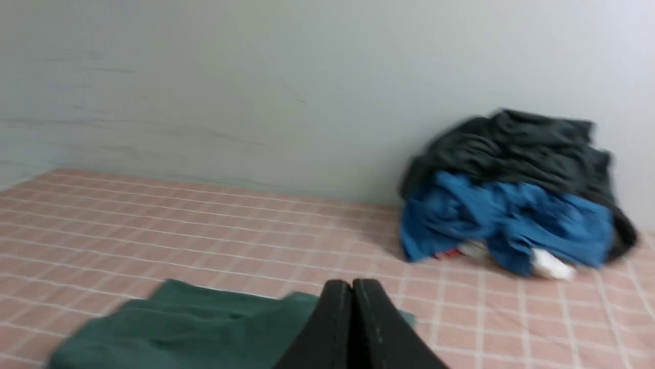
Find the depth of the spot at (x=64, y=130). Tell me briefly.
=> Maybe 39.5 inches.
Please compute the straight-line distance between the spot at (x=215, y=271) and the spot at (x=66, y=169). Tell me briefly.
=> Best guess: 25.5 inches.
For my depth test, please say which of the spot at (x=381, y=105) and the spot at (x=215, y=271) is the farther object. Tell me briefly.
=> Farther: the spot at (x=381, y=105)
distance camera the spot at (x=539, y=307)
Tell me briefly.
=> Around 22.3 inches.
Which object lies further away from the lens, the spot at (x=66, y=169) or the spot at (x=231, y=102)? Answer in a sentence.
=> The spot at (x=66, y=169) is deeper.
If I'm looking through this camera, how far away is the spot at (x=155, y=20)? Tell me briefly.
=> 33.1 inches from the camera.
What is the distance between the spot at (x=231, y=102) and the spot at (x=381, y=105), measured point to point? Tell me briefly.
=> Approximately 11.2 inches.
